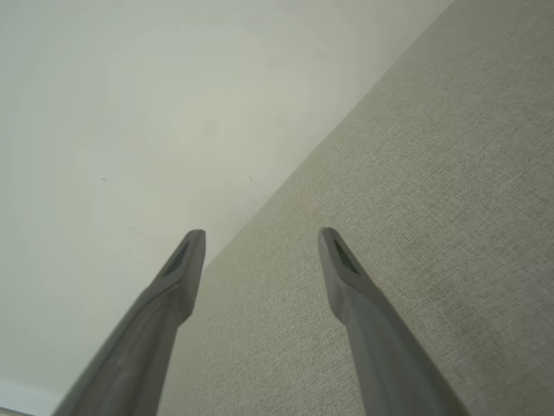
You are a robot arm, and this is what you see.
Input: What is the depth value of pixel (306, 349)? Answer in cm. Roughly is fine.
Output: 22 cm
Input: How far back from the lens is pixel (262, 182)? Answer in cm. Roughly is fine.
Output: 65 cm
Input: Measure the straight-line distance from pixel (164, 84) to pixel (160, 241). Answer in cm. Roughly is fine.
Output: 36 cm
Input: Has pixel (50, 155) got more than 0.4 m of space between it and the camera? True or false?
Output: True
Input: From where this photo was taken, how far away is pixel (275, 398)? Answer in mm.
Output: 218 mm
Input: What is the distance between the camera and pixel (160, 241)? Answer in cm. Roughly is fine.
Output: 70 cm
